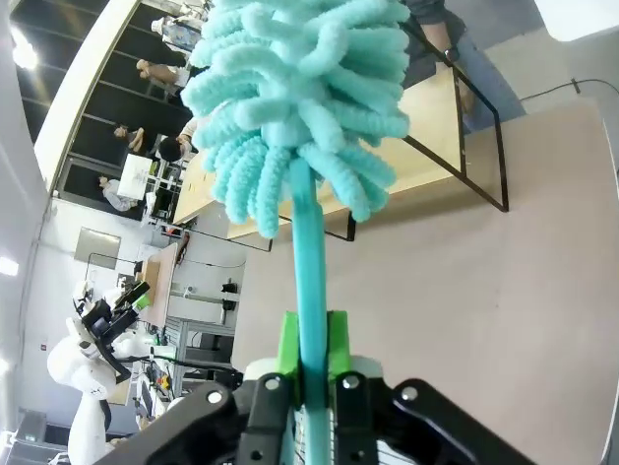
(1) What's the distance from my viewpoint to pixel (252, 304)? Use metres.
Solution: approximately 1.207 m
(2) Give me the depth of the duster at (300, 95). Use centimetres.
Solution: approximately 9.3 cm
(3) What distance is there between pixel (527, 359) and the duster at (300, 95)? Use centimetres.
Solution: approximately 53.7 cm
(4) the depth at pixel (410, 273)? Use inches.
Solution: approximately 27.0 in
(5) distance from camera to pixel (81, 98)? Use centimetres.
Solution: approximately 487.0 cm
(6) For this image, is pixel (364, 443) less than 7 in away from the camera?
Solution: yes
